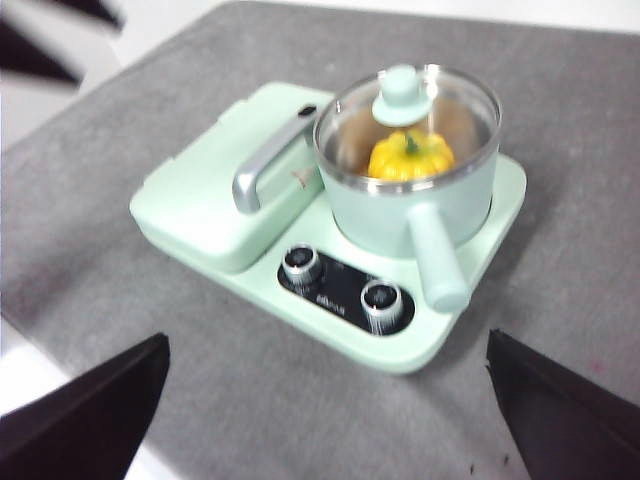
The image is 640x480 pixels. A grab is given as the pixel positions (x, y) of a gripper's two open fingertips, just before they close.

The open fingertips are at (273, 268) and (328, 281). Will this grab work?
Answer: Yes

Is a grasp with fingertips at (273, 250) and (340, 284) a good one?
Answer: Yes

